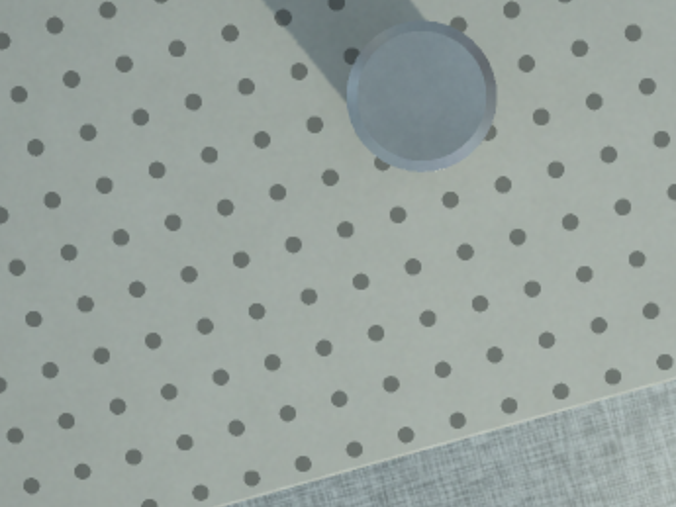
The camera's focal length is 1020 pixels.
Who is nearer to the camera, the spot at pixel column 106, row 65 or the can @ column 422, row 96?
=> The can @ column 422, row 96.
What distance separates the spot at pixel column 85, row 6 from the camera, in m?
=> Approximately 0.492 m.
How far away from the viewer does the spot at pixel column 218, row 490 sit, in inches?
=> Approximately 20.2 in.
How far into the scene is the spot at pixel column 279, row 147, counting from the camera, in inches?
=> Approximately 19.4 in.
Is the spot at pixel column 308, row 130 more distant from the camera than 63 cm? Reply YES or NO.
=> NO.
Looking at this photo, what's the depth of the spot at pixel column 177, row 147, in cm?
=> Approximately 49.6 cm.
